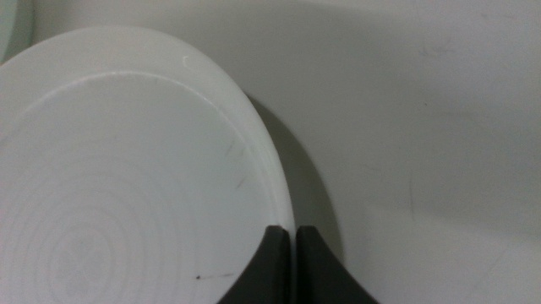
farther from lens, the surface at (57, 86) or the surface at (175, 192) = surface at (57, 86)
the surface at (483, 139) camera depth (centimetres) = 15.5
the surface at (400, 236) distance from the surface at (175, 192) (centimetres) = 9.4
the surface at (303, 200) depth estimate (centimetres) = 16.8
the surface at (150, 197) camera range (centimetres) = 16.3
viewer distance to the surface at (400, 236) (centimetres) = 15.5
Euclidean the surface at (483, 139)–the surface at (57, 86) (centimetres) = 19.4
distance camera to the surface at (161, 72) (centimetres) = 17.4
